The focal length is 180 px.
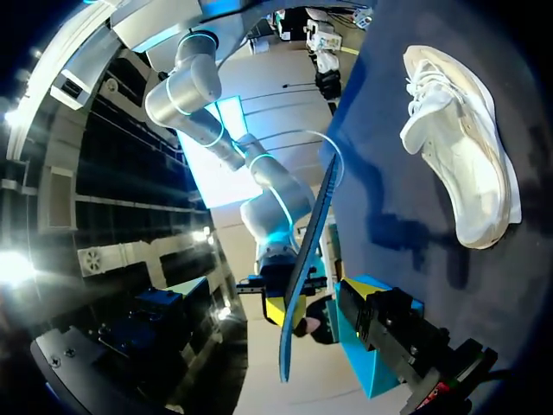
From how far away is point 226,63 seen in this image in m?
2.000

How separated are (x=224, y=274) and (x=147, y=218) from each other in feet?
9.360

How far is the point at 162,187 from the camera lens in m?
3.969

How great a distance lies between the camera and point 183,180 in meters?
4.775

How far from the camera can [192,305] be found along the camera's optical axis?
3.06 inches

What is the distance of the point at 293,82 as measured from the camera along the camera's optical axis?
2.038 m

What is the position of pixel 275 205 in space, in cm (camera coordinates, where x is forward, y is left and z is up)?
(40.9, -0.1, 1.5)

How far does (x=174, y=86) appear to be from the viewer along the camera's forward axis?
11.13 inches

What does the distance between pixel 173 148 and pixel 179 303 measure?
5.544 metres

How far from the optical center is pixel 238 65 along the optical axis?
6.585ft

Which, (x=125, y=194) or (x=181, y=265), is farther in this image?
(x=181, y=265)

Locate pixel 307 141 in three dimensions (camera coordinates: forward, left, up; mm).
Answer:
(2110, -397, 866)

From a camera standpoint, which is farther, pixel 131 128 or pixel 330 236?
pixel 131 128

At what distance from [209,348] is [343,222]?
555.3 cm

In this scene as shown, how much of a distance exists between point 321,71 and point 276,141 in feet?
3.698

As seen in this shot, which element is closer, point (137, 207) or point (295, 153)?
point (295, 153)

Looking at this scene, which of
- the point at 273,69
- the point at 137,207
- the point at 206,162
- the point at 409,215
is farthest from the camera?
the point at 137,207

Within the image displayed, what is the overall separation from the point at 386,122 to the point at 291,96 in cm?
217.5

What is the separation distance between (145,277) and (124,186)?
195.5cm

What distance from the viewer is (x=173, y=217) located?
13.771 ft

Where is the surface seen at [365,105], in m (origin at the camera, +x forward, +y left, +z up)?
(0.400, -0.250, 0.293)

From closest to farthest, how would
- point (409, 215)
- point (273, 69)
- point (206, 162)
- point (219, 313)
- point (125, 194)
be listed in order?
point (409, 215), point (206, 162), point (273, 69), point (125, 194), point (219, 313)

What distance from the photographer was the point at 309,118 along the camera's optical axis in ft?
6.901
